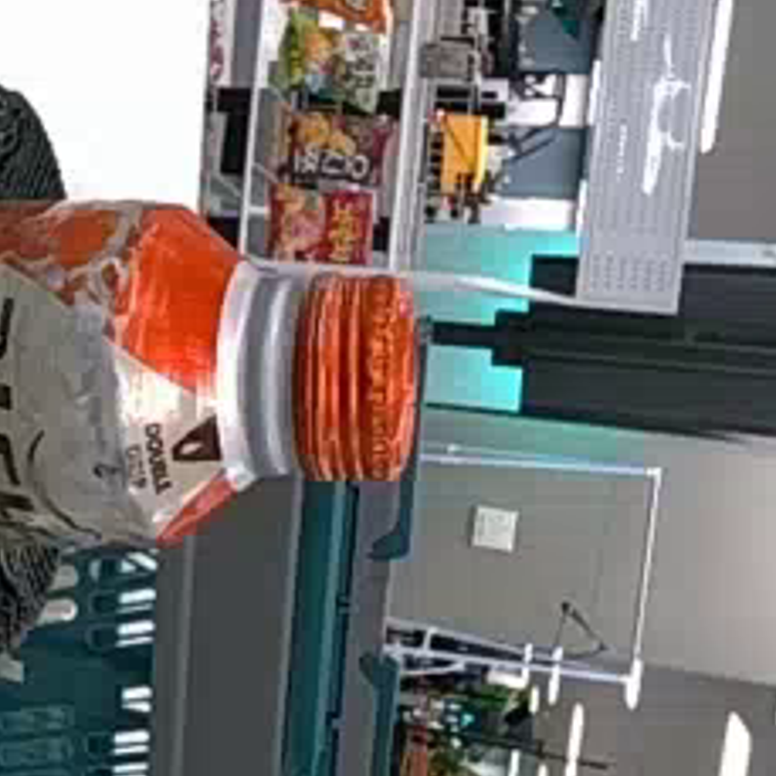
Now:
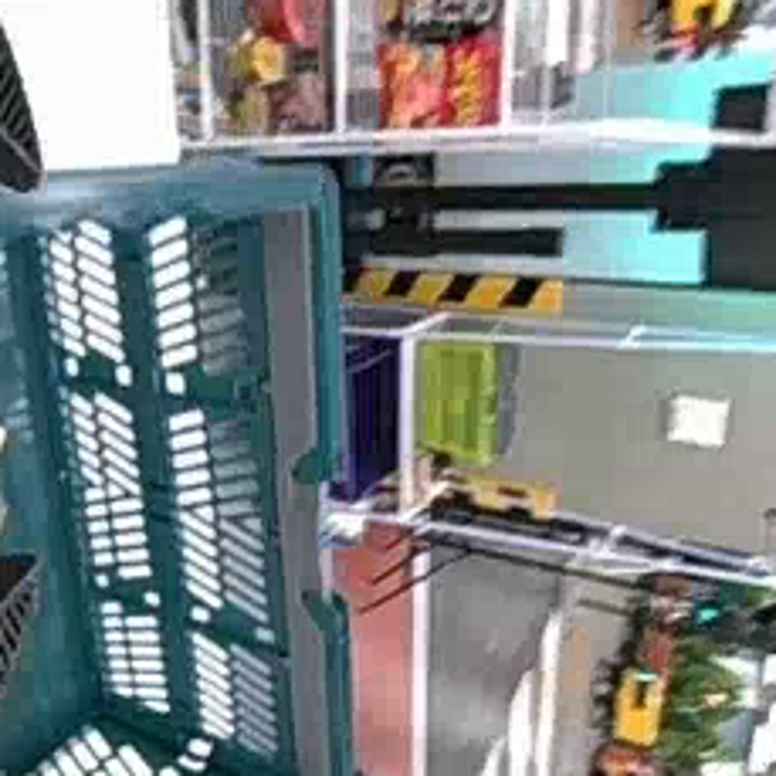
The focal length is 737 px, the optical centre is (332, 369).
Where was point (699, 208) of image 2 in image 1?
[522, 349]
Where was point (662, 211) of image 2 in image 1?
[495, 350]
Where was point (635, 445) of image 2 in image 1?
[446, 550]
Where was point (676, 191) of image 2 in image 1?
[505, 334]
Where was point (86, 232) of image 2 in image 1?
hidden
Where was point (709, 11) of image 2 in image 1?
[468, 181]
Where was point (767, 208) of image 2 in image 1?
[577, 353]
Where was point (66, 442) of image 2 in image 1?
hidden
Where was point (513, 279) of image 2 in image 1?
hidden
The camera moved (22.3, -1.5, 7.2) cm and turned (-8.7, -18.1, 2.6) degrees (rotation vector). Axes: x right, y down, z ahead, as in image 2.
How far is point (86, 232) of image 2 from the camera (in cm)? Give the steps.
Same point in image 1: hidden, so can't triangulate
Depth by eye ≈ 47.1 cm
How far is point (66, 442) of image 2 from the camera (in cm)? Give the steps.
Same point in image 1: hidden, so can't triangulate
Depth by eye ≈ 54.2 cm
